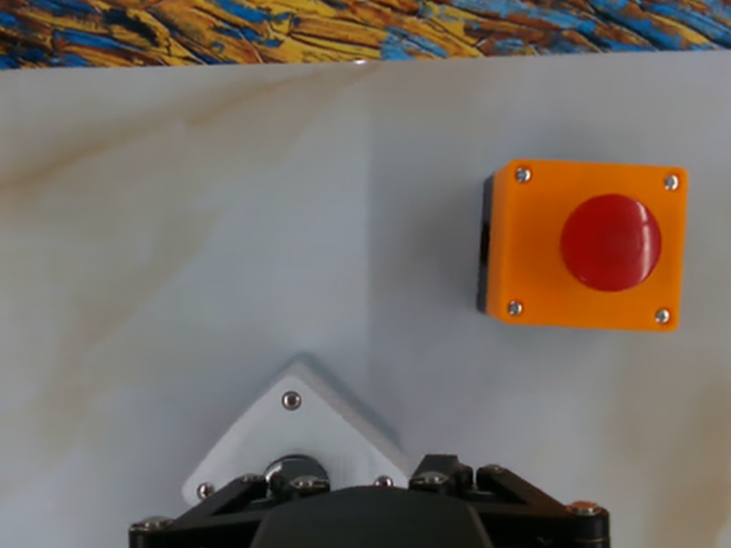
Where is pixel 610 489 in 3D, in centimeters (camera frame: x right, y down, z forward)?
(13.0, 11.4, 37.9)

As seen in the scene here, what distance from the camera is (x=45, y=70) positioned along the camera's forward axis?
372 mm

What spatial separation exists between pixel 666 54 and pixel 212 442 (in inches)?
12.24

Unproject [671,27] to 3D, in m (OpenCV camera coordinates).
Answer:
(0.159, -0.128, 0.376)

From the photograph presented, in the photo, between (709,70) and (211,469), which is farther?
(709,70)

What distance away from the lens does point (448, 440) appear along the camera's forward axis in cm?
37.8

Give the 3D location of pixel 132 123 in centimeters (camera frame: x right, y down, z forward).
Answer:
(-11.9, -7.7, 37.3)

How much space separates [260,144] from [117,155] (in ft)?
0.241

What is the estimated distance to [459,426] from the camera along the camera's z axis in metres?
0.378

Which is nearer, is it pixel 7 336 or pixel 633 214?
pixel 633 214

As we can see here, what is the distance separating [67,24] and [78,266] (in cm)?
12.2

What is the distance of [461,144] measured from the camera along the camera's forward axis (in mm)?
376

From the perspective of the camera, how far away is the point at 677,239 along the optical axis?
0.312 metres

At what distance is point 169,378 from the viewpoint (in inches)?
14.76

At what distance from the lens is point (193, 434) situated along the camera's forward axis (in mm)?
376

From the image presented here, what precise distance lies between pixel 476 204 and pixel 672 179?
9.8 cm

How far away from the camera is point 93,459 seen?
375 millimetres

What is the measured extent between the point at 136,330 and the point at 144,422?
0.048 m

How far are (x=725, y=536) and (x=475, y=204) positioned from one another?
222 millimetres

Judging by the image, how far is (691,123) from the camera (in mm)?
377
